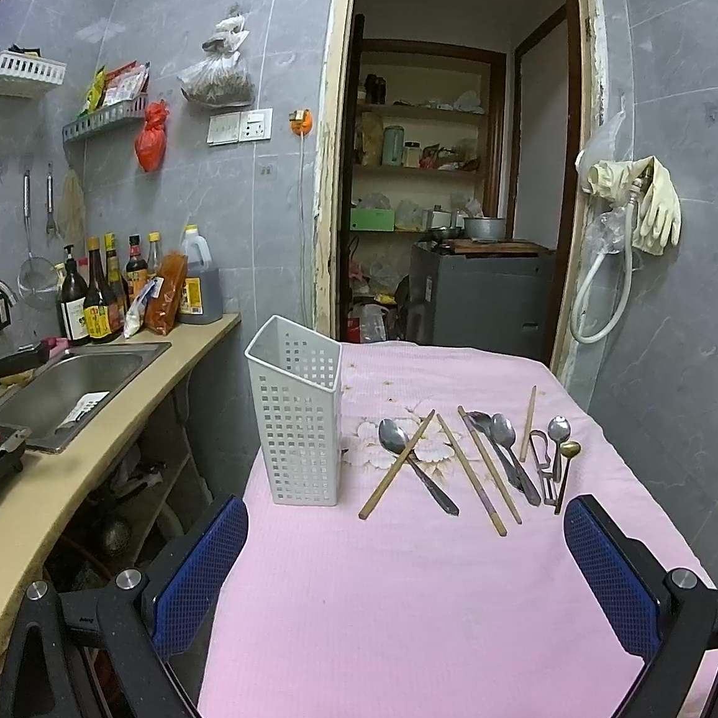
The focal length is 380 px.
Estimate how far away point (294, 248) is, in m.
0.894
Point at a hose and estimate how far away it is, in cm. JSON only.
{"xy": [628, 231], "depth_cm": 76.5}
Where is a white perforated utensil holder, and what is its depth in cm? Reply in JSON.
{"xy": [304, 445], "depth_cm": 34.2}
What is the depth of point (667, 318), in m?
0.767
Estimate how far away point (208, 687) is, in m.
0.185
